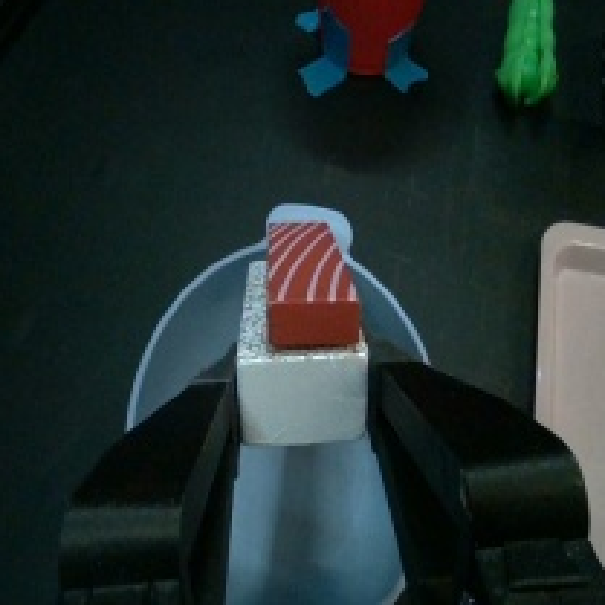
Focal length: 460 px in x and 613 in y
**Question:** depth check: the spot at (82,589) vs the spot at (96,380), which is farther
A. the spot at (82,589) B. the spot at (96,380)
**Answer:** B. the spot at (96,380)

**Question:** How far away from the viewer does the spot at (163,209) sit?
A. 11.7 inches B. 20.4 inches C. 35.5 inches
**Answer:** A. 11.7 inches

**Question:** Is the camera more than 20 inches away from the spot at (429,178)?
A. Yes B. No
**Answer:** B. No

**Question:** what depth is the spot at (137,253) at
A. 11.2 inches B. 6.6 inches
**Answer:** A. 11.2 inches

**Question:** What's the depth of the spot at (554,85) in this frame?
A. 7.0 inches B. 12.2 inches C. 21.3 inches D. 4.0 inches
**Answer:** B. 12.2 inches

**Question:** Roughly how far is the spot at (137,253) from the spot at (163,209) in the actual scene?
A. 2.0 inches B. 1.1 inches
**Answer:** B. 1.1 inches

